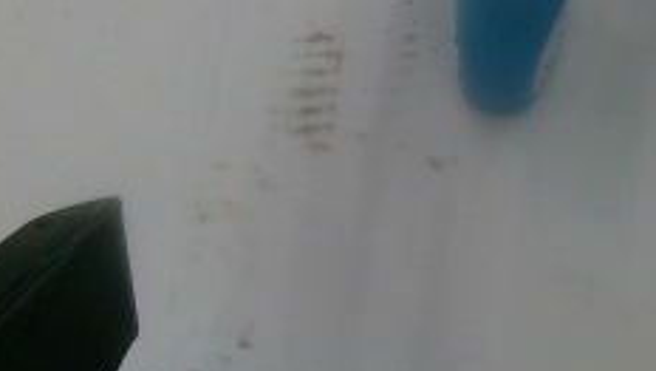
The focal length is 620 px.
Query: How far is the spot at [258, 140] from me, looking through this camera? Give it in meters.
Result: 0.362
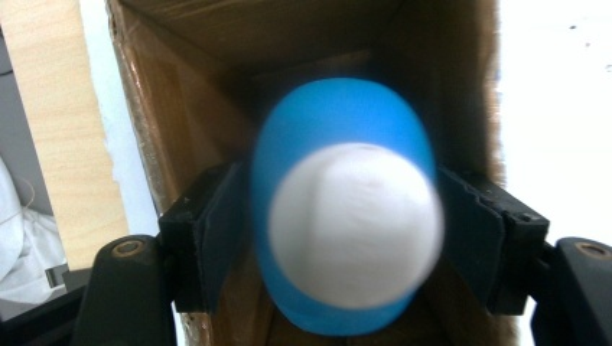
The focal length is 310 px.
Query: How far is the spot at [575, 30] from me, looking through this camera? Give it in meters.
Result: 0.226
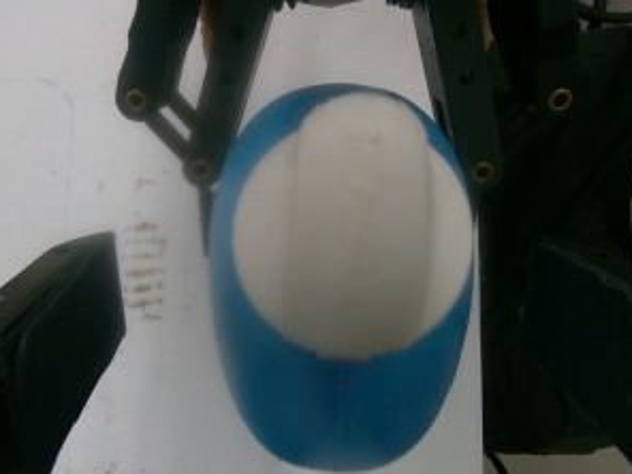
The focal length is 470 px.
Query: How far is the spot at [509, 118] from me, looking through this camera? Give it in meters.
Result: 0.107
